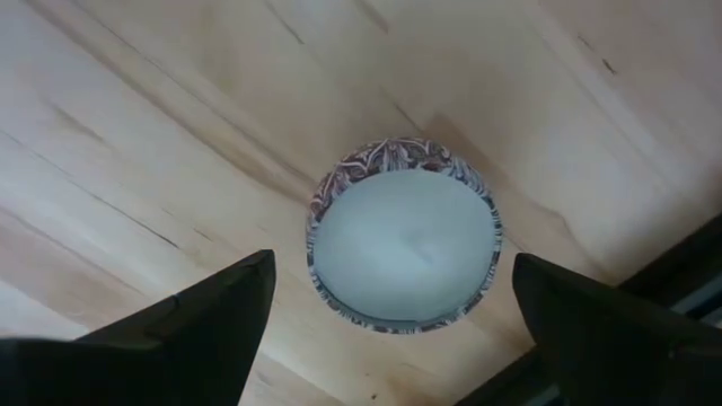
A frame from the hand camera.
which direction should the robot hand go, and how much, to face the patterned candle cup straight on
right: 0.002 metres, then up: 0.013 metres

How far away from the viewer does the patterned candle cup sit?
0.106 metres

